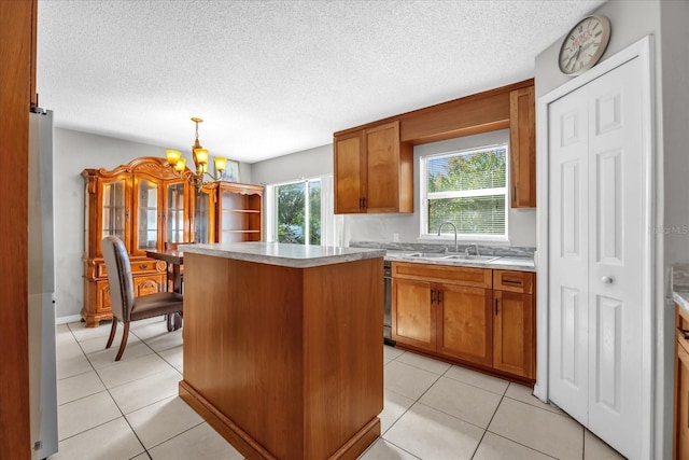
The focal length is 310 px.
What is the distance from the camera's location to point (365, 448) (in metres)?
1.67

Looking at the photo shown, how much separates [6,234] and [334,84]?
2378 mm

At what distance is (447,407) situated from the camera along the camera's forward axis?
81.8 inches

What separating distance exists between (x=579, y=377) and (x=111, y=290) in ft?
12.4

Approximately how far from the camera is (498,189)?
306 cm

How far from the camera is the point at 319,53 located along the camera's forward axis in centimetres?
219

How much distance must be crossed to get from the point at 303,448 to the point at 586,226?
1939mm

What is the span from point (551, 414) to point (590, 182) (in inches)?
57.7

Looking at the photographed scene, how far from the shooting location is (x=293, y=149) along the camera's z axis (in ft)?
15.9

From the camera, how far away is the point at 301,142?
4480 millimetres

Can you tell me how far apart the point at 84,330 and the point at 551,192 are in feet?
15.9

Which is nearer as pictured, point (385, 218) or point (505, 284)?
point (505, 284)

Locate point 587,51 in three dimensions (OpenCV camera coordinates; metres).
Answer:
(1.40, -1.03, 1.80)

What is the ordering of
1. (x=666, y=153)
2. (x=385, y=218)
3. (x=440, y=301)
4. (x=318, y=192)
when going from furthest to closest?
(x=318, y=192) → (x=385, y=218) → (x=440, y=301) → (x=666, y=153)

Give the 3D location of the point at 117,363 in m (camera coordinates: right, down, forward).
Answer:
(-1.97, 1.16, 2.71)

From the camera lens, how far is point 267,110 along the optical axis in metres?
3.22

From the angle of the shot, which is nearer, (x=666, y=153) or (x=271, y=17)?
(x=666, y=153)

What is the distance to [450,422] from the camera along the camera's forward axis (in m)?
1.92

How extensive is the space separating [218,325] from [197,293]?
0.32 m

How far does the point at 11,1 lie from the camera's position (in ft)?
2.56

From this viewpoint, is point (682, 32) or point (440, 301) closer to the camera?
point (682, 32)

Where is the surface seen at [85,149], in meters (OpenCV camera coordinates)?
(-3.29, -1.03, 3.96)

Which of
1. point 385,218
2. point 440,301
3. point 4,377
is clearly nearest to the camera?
point 4,377
